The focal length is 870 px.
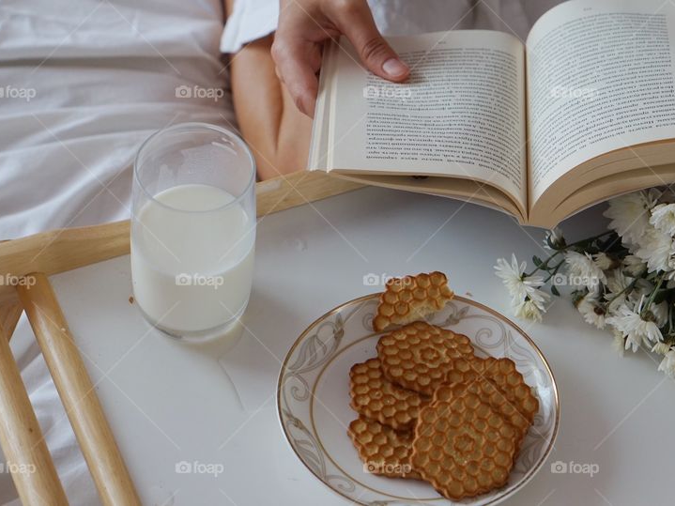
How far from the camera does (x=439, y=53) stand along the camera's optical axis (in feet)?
3.32

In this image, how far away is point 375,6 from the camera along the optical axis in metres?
1.21

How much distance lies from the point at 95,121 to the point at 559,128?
0.64m

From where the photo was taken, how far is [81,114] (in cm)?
121

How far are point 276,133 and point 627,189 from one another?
1.72 feet

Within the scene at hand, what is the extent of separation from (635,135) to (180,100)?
0.68m

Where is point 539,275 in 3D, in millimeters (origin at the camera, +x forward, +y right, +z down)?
(952, 223, 25)

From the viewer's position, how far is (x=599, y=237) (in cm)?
96

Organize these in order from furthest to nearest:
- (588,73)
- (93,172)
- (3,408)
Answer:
(93,172) > (588,73) > (3,408)

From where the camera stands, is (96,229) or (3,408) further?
(96,229)

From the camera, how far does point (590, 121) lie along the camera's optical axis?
0.88 m

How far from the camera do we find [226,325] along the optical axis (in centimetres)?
87

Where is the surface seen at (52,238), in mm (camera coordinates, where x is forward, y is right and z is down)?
(897, -291, -14)

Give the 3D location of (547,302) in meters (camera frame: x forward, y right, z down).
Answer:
(0.93, 0.23, 0.05)

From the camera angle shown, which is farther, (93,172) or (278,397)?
(93,172)

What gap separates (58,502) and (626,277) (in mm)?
594

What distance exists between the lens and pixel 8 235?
1118 mm

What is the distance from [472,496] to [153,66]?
0.82 meters

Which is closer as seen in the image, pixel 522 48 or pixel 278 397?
pixel 278 397

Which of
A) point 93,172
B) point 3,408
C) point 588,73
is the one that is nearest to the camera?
point 3,408

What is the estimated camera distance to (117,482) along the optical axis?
757 mm

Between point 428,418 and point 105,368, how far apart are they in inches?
12.4

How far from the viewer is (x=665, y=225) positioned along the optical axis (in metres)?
0.85
